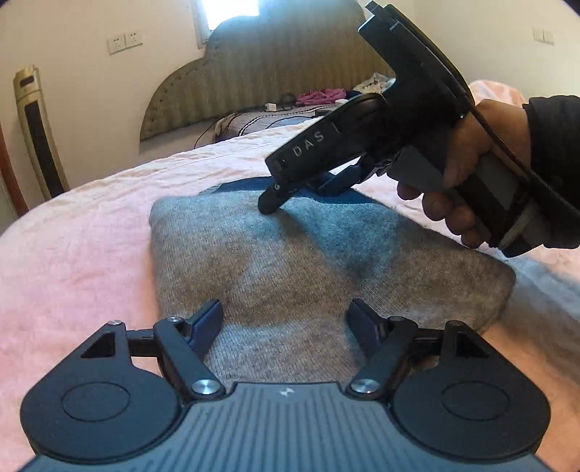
Along the viewing direction, how far away is point 415,109? -> 12.9 cm, roughly.
Along the viewing direction, how far away is point 206,114? -> 119.1 cm, roughly.
Along the viewing direction, how far away is point 235,172? -> 39.9 cm, roughly.
Along the viewing direction, how far away is point 109,352? -> 7.9 cm, roughly.
Along the viewing direction, how far away is point 65,244? -> 28.5 cm, roughly.
Along the viewing direction, how far away is point 92,282? -> 21.4 cm, roughly.
